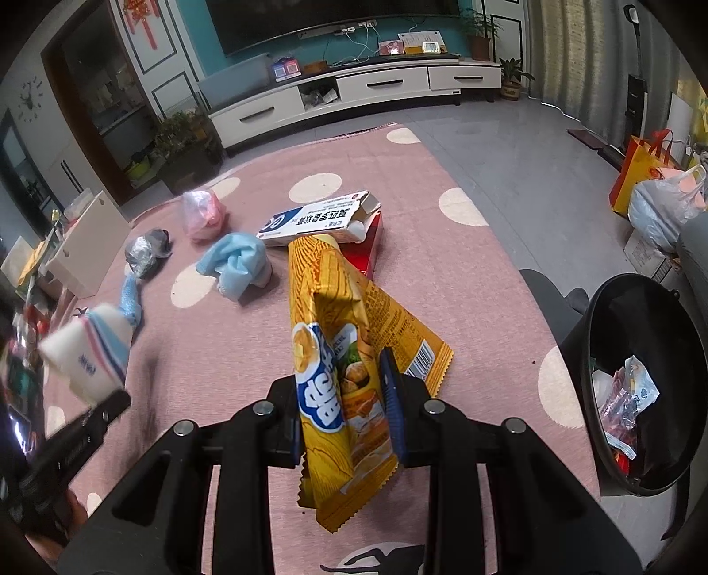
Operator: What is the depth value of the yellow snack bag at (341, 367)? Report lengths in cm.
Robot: In this image, the depth of the yellow snack bag at (341, 367) is roughly 9.8 centimeters.
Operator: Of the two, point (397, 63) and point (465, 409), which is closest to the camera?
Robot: Of point (465, 409) and point (397, 63), the one nearer the lens is point (465, 409).
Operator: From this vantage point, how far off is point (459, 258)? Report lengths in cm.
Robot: The estimated depth of point (459, 258) from the camera is 22.7 centimeters.
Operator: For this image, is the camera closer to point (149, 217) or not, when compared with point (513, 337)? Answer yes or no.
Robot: No
